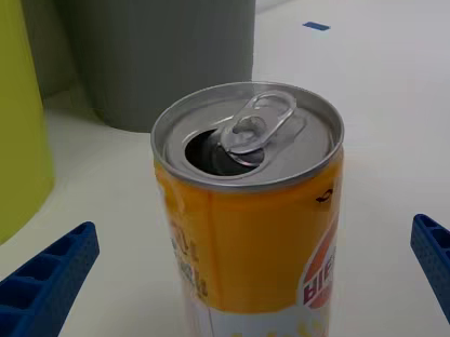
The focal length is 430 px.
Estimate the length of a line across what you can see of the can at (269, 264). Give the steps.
Actual size: about 4.6 cm
Edges: (177, 264), (334, 264)
Size in the image = 334 - 177 = 157 px
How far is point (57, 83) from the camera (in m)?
0.436
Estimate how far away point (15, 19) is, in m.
0.249
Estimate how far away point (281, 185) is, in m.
0.096
